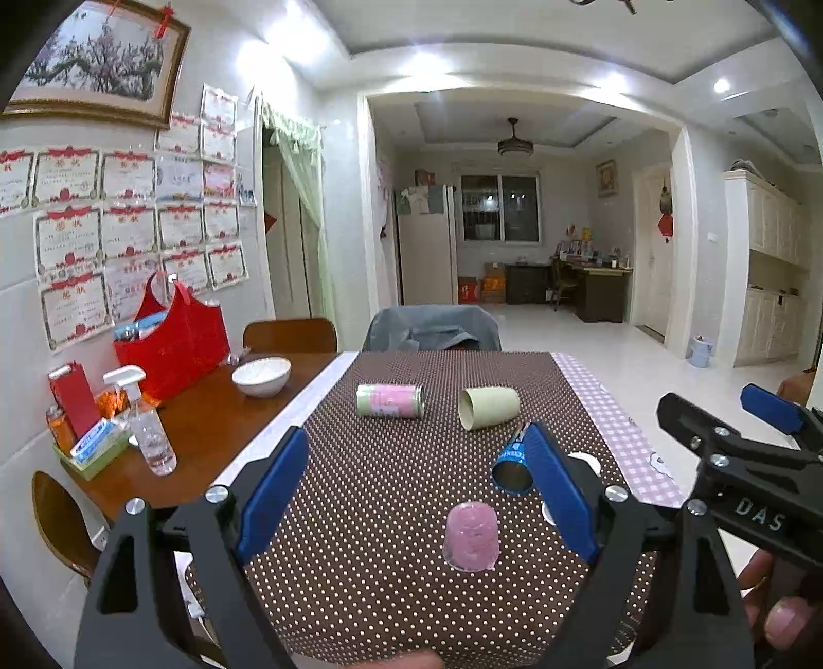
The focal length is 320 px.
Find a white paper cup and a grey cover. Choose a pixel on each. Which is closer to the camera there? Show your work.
White paper cup: at (481, 407), depth ≈ 54.7 cm
Grey cover: at (424, 326), depth ≈ 121.3 cm
Comparison: 54.7 < 121.3
Answer: white paper cup
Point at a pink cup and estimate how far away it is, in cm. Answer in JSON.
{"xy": [472, 544], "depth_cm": 28.4}
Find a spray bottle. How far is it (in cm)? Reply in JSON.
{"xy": [155, 454], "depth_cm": 42.0}
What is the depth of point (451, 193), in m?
3.625
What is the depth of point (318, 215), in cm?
225.4
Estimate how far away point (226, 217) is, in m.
1.225
